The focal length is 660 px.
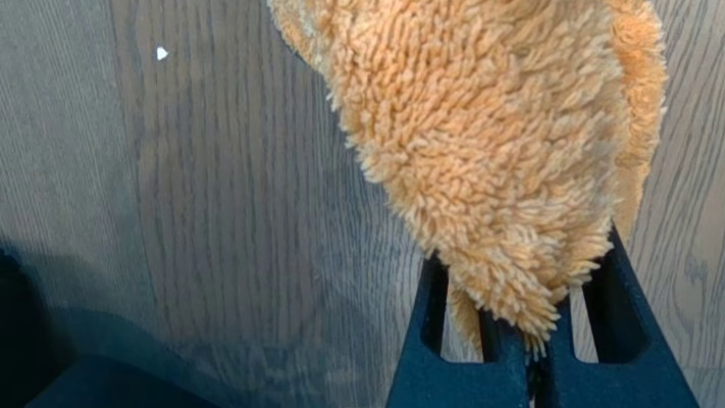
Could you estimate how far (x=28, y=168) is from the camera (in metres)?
0.477

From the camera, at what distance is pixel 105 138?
0.458m

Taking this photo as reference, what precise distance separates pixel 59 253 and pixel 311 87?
229 millimetres

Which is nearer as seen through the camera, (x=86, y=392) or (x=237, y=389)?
(x=86, y=392)

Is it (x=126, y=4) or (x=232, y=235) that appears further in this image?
(x=232, y=235)

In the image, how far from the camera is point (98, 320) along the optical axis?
0.530 metres

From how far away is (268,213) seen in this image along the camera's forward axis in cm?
46.8

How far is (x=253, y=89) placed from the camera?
42.8 cm

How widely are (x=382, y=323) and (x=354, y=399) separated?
7.9cm

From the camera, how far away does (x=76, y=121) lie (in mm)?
455

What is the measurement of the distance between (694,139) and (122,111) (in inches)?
14.77

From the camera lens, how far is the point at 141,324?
20.72 inches

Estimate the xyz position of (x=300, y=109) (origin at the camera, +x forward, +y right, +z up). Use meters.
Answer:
(0.430, -0.039, 0.061)

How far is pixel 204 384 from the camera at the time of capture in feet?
1.792

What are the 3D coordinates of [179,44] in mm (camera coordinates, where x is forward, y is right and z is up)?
(421, -112, 99)

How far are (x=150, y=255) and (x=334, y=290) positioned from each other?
0.438 ft

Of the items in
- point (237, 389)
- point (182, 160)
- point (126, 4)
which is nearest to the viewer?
point (126, 4)

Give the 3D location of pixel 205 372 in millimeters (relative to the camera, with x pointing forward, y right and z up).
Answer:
(541, -121, -132)

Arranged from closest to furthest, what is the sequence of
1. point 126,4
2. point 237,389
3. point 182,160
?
point 126,4
point 182,160
point 237,389

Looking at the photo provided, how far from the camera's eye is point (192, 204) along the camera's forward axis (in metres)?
0.472

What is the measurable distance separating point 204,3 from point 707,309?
16.30 inches
